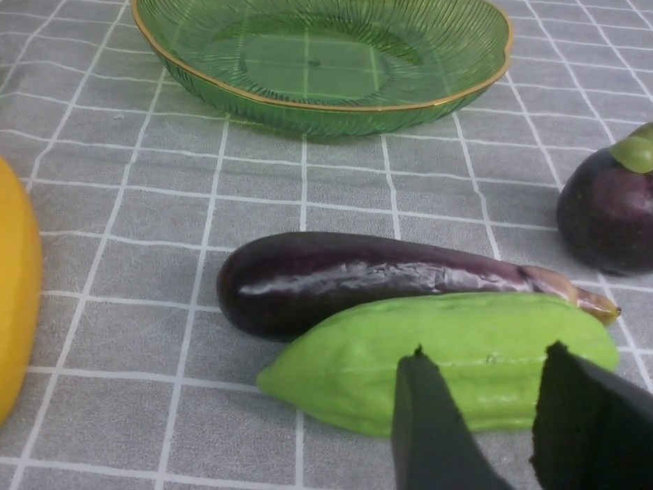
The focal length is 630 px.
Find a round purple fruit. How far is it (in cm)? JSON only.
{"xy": [623, 211], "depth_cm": 28.2}
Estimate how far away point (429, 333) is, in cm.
21.5
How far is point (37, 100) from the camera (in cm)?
39.8
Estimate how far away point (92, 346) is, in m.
0.264
